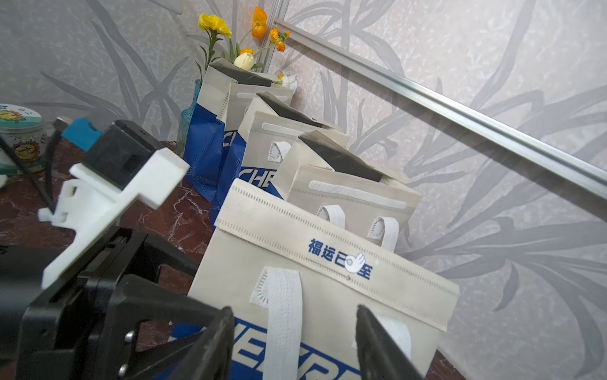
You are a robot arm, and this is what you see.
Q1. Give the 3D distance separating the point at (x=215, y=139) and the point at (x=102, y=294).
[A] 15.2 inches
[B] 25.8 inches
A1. A

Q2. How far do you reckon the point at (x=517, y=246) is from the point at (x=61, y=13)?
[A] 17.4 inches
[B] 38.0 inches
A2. B

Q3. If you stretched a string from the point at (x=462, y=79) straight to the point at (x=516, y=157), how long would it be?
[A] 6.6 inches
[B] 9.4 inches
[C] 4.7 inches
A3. A

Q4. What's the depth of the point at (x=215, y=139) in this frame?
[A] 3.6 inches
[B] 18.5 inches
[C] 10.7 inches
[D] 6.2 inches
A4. B

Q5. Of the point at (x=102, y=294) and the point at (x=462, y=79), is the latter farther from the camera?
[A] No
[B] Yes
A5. B

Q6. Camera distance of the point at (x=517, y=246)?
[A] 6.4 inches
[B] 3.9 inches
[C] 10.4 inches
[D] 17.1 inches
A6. D

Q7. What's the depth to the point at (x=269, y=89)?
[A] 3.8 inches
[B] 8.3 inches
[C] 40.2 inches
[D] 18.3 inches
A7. D

